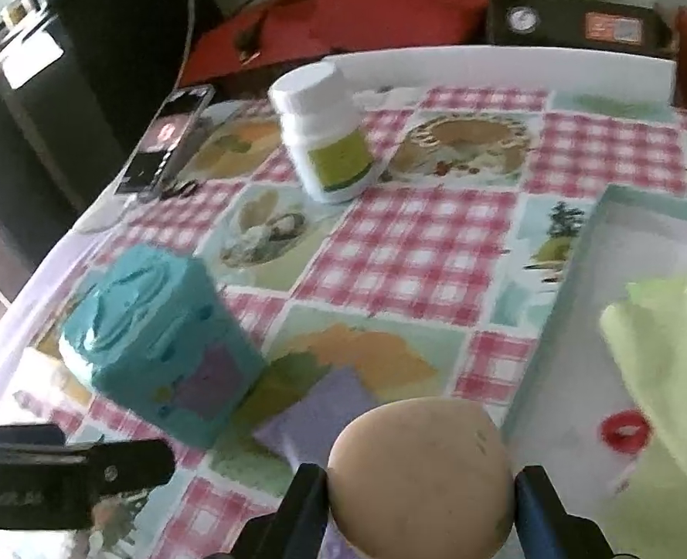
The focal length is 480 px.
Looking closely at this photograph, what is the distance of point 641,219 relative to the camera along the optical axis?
25.4cm

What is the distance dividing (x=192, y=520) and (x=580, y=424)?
0.204m

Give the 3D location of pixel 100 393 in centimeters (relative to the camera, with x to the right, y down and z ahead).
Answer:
(-11.5, 4.8, 19.6)

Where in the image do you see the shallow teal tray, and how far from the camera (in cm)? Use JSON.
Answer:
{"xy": [570, 301], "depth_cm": 23.0}

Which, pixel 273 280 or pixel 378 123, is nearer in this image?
pixel 273 280

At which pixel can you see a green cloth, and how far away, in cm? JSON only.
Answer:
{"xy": [678, 378], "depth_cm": 15.6}

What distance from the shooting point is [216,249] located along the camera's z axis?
38.5 cm

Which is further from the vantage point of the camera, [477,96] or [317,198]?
[477,96]

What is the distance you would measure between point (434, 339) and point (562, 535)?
0.588 feet

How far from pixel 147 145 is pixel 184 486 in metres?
0.435

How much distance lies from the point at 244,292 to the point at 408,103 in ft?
0.867

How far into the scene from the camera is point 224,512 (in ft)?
0.720

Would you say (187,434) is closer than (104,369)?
No

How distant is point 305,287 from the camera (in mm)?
315

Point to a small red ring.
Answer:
[624,430]

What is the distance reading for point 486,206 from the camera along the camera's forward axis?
12.59 inches

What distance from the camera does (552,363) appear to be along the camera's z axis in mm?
214

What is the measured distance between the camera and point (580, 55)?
410 millimetres

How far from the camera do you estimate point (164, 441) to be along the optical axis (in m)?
0.172

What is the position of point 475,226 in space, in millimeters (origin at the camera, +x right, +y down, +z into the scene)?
(87, -37, 308)

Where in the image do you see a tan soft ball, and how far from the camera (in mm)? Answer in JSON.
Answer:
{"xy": [420, 486], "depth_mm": 101}
